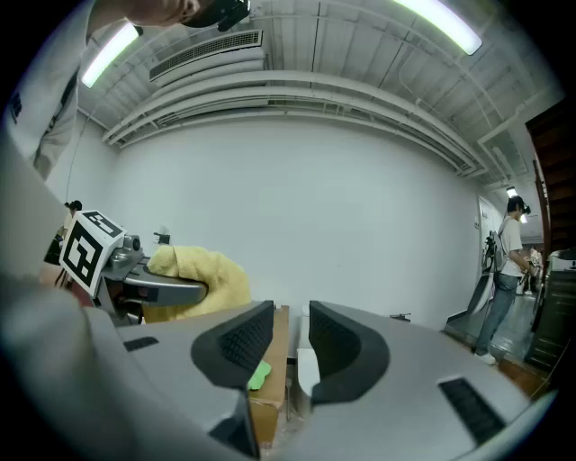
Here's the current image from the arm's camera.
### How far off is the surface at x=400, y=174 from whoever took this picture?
Approx. 1183 millimeters.

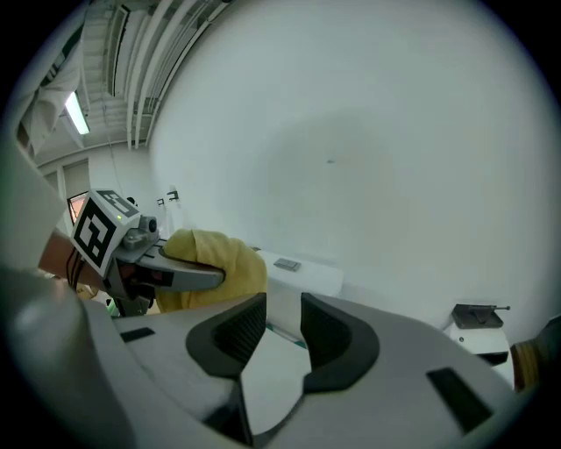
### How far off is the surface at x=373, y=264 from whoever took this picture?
Approx. 410 millimeters.

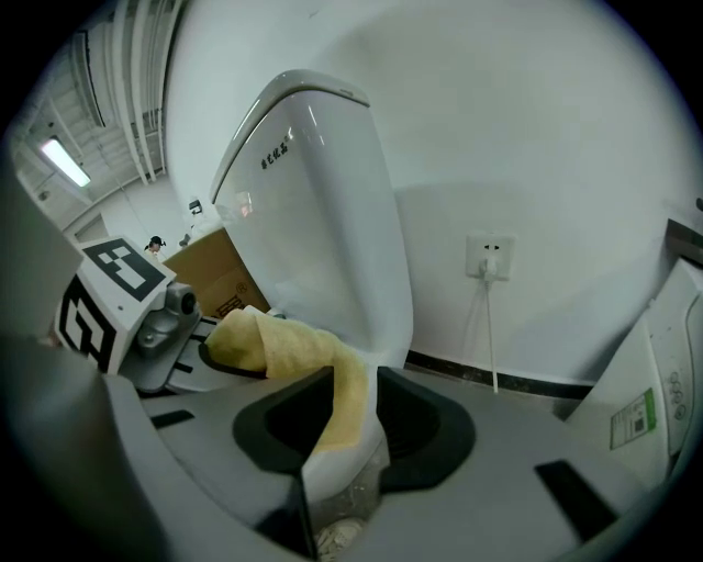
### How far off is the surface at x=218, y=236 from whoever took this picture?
Approx. 391 millimeters.

